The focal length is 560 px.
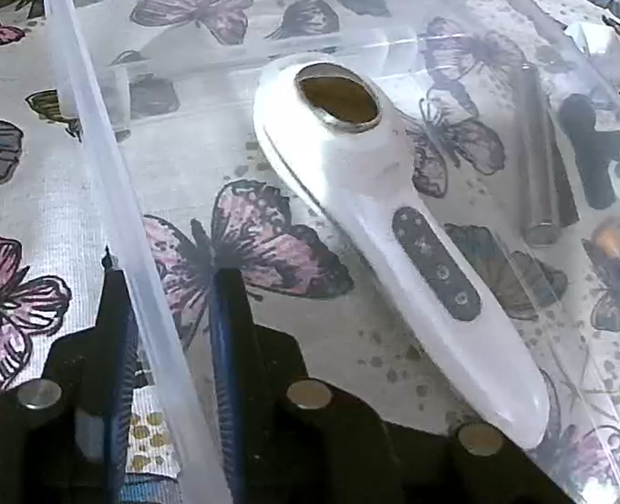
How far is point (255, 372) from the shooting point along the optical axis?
0.090 metres

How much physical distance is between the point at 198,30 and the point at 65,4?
0.074 m

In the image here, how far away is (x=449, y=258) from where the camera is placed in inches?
6.87

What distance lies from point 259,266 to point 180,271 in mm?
26

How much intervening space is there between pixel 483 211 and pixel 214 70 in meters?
0.123

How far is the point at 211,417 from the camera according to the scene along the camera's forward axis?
15.1cm

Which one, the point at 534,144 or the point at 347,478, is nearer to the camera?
the point at 347,478

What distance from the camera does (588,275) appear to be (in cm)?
21.6

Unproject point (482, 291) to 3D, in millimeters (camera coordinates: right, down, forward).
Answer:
(55, 14, 173)

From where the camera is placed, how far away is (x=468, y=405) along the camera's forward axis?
0.574 feet

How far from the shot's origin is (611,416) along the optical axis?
18.5 centimetres

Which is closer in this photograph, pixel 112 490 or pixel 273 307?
pixel 112 490

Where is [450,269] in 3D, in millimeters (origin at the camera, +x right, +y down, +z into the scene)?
(44, 6, 173)

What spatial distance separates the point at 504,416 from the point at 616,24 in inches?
12.68

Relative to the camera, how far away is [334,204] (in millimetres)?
171

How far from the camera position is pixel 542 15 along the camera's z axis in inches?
7.00

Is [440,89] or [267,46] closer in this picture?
[267,46]

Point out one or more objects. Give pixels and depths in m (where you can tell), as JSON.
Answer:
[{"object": "metal tube", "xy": [535, 158], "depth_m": 0.242}, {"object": "clear plastic bin", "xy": [83, 66]}]
